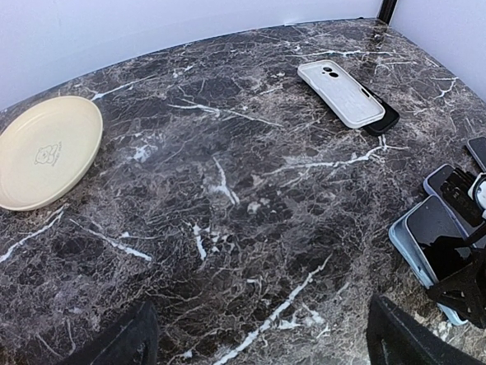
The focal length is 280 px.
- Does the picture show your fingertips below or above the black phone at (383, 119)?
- Below
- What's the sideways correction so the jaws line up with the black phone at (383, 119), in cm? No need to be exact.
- Right: 19 centimetres
